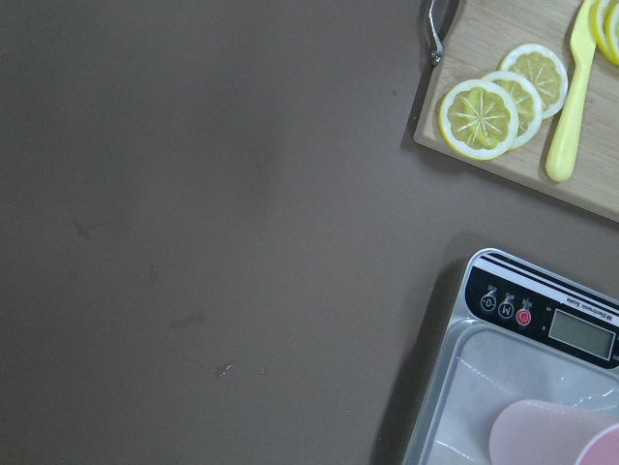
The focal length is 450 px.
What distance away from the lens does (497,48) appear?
336 millimetres

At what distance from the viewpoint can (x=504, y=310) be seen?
1.044 feet

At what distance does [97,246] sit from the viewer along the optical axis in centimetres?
29.3

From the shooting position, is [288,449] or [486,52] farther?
[486,52]

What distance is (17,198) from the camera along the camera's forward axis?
11.24 inches

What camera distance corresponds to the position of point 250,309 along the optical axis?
0.307m

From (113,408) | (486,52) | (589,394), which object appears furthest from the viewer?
(486,52)

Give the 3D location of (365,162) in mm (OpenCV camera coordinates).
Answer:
(40, -53, 329)

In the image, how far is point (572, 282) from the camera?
33.0cm

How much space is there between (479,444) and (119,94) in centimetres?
33.1

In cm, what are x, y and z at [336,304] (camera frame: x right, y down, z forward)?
(1.8, 4.9, 31.9)

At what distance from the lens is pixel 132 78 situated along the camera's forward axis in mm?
303

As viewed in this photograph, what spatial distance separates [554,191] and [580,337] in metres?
0.110

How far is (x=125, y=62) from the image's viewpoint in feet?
0.994

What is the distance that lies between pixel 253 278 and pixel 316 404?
0.097 m

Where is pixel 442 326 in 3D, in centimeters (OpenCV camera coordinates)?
(9.3, 6.4, 31.4)

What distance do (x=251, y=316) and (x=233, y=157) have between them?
0.110m

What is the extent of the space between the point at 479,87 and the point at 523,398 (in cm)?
21.7

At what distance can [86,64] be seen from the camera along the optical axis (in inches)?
11.75

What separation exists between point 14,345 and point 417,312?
0.268 metres

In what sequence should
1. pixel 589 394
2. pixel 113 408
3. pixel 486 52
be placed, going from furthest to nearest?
pixel 486 52 → pixel 589 394 → pixel 113 408

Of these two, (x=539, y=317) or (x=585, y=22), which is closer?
(x=539, y=317)
